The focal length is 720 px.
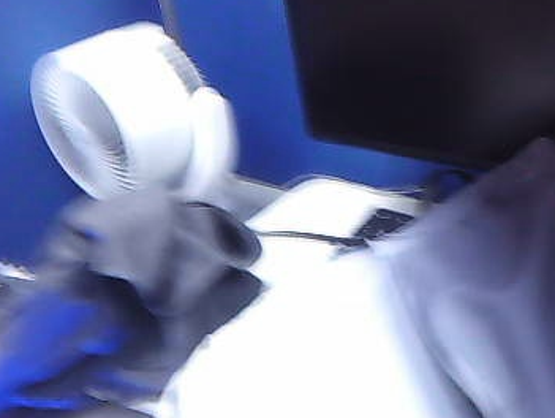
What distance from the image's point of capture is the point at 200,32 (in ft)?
3.60

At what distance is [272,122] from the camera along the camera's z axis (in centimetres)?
109.7

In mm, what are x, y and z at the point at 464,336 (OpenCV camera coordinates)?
(142, 97, 537)

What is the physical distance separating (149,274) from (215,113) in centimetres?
33.0

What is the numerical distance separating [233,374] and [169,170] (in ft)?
1.23

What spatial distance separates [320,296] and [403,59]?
257 mm

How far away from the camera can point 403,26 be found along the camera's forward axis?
70.1 cm

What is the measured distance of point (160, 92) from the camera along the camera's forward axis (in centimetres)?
90.7

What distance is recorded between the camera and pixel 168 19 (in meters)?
1.13

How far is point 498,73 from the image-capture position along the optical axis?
65.6 cm

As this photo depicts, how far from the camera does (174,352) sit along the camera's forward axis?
69.2 centimetres

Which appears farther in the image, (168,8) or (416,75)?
(168,8)

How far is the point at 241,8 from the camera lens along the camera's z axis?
101.4 cm

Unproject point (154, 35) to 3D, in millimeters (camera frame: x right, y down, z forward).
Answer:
(-160, -227, 962)

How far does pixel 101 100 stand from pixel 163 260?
13.71 inches

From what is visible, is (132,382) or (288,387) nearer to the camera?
(288,387)

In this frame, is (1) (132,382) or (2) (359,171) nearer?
(1) (132,382)

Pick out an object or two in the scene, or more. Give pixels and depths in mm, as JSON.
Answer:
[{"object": "gray clothes", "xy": [87, 320], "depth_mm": 671}, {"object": "white fan", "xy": [125, 130], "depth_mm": 878}, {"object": "white backpack", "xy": [339, 415], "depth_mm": 559}]
